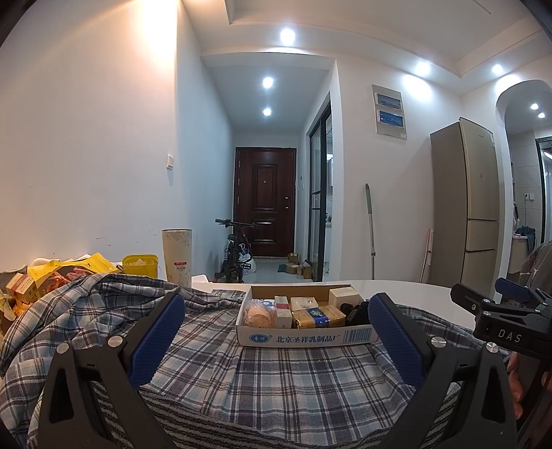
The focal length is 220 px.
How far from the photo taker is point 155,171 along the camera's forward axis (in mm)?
1161

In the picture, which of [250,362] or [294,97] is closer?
[250,362]

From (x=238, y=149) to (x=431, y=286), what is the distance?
423.6cm

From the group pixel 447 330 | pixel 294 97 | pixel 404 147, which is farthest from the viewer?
pixel 294 97

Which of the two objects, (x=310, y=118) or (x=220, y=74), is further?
(x=310, y=118)

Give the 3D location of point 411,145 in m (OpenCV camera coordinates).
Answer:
(1.223, -0.722, 1.649)

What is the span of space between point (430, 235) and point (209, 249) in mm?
2374

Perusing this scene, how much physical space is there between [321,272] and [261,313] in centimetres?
256.6

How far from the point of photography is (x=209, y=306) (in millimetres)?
439

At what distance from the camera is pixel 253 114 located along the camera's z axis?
3.250 m

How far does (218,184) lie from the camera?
298.7cm

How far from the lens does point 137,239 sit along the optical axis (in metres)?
0.993

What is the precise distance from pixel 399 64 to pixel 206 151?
2.272 meters

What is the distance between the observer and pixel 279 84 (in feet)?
7.398

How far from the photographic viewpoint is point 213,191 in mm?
2696

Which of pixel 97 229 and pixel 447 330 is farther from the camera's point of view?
pixel 97 229

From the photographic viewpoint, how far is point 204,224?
233.2cm

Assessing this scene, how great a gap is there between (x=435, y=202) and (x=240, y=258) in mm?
2428

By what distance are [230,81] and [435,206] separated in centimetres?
256.0

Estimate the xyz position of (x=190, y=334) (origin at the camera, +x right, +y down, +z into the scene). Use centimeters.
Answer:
(-15.2, 19.3, 33.6)

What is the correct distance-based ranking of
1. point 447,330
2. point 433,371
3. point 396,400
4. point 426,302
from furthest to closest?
point 426,302, point 447,330, point 396,400, point 433,371

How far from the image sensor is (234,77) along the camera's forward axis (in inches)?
82.37

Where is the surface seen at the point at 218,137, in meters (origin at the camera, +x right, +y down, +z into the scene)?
(-0.764, -1.155, 2.738)
